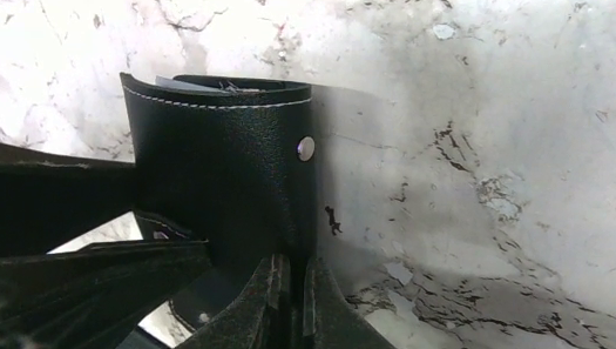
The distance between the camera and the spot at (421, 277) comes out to 5.6 inches.
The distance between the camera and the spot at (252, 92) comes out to 5.3 inches.
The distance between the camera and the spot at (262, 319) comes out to 3.7 inches.
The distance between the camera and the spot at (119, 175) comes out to 6.8 inches.
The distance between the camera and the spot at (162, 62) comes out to 7.7 inches.
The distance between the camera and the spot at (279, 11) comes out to 6.1 inches.
